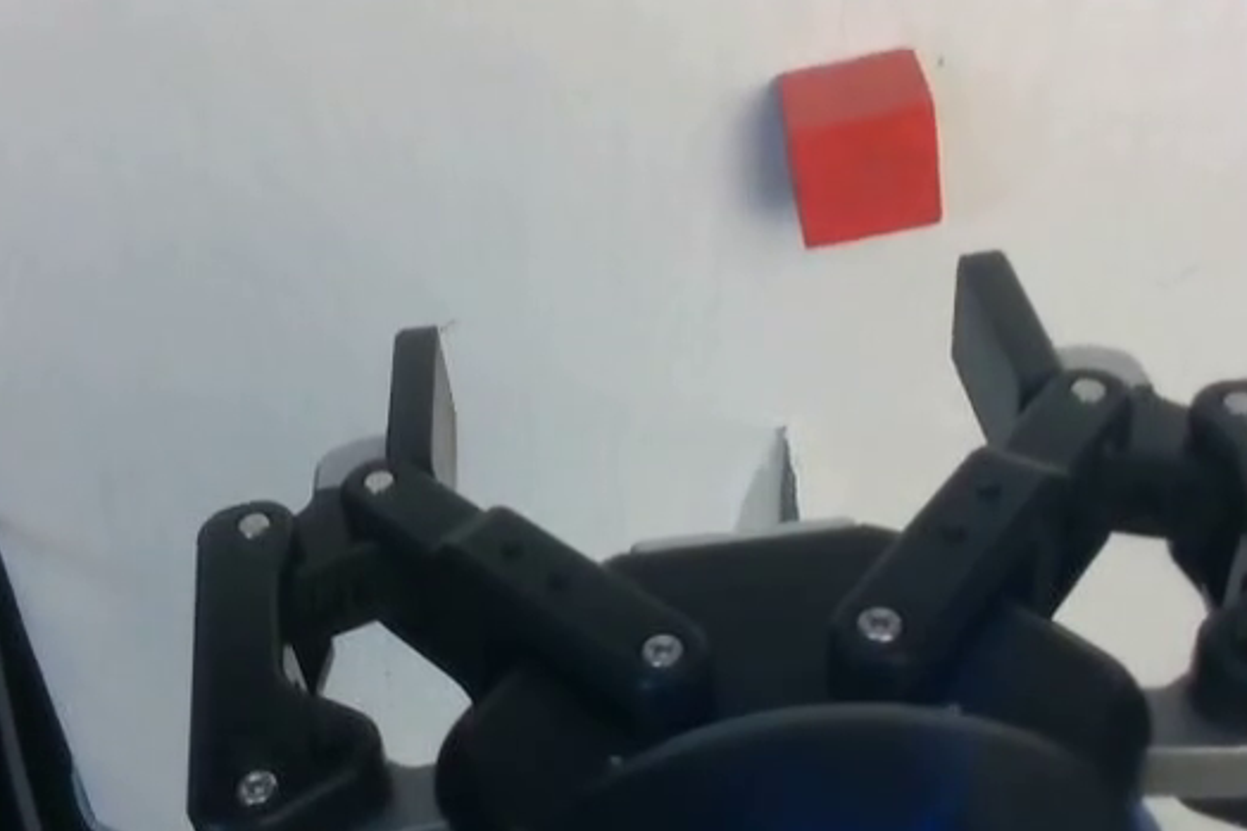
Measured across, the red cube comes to 2.0 inches.
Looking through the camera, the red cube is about 20.0 inches away.
